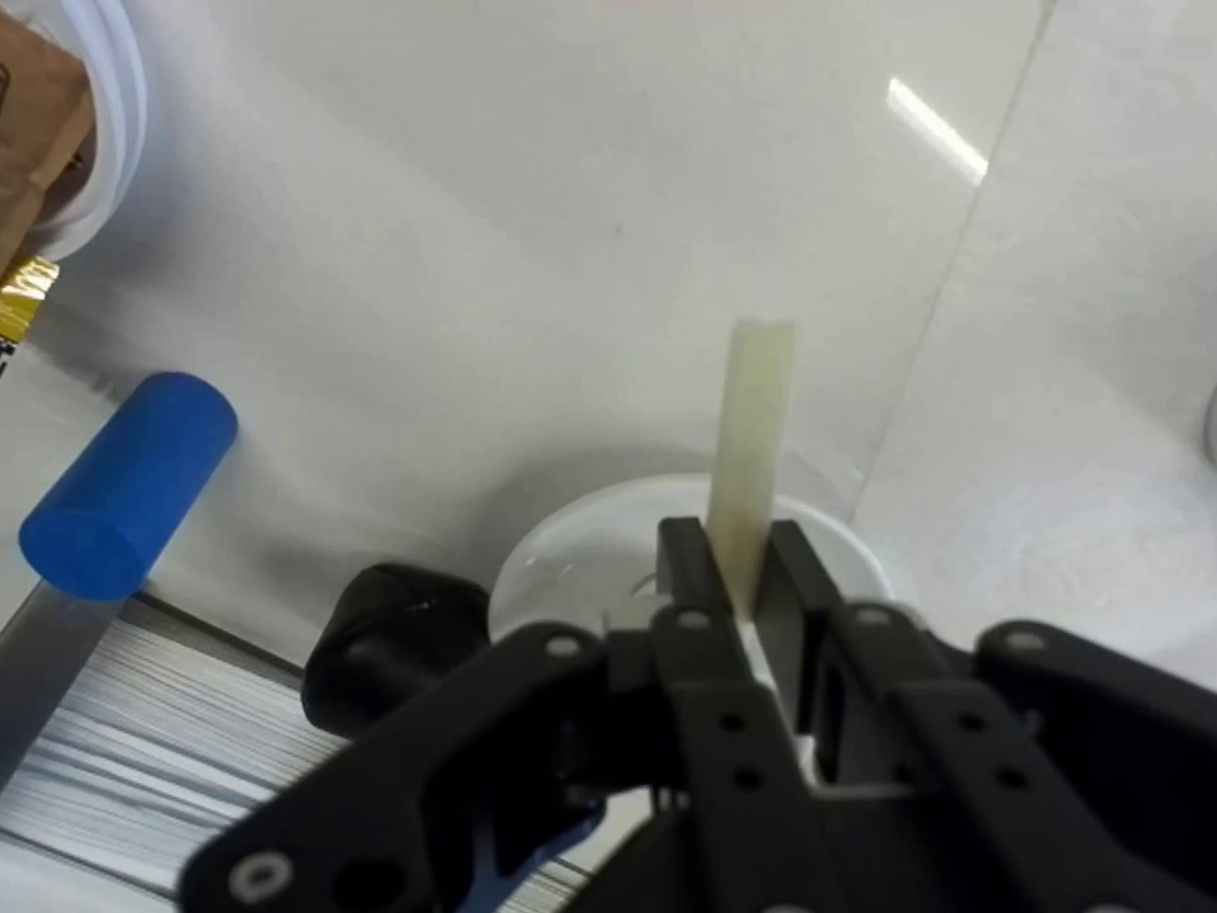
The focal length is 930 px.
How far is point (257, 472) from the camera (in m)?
0.286
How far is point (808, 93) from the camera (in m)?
0.203
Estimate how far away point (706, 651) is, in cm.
12.1
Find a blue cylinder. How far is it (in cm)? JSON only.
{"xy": [96, 530], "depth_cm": 22.0}
